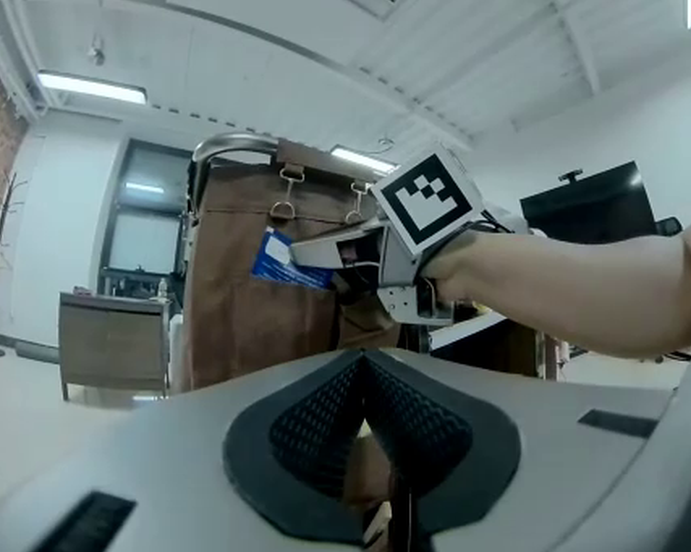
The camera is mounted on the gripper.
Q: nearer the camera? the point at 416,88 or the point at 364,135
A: The point at 416,88 is the nearer one.
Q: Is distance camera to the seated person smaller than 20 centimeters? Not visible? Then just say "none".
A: none
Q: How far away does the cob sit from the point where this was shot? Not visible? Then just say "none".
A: none
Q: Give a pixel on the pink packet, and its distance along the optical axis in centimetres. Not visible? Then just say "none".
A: none
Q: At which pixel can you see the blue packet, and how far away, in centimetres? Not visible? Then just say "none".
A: 285,263, 27 centimeters
